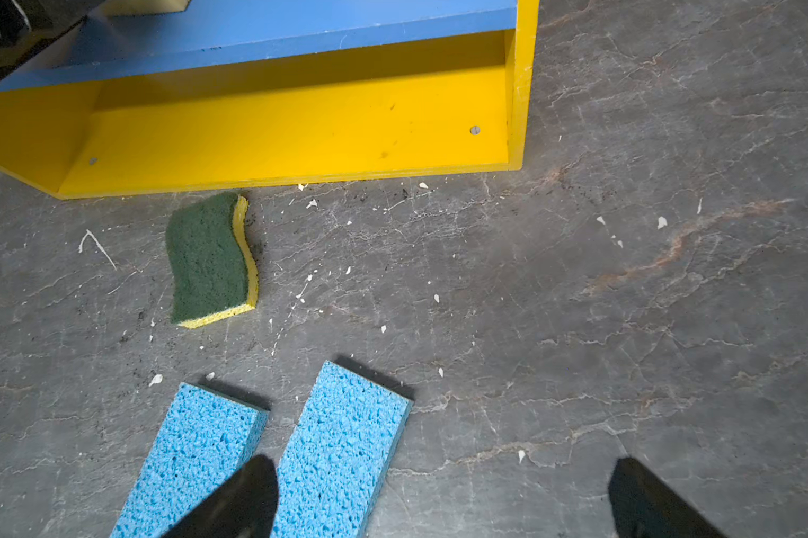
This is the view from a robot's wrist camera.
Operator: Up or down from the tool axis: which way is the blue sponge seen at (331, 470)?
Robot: down
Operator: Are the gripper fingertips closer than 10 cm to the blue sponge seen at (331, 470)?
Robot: no
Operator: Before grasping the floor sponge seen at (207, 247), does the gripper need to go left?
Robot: yes
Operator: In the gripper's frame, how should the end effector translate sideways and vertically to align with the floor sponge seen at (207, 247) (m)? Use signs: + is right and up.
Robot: -0.220, -0.040
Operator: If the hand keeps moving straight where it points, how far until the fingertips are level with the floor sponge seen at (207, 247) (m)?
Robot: 0.232
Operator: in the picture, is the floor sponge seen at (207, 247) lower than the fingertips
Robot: no
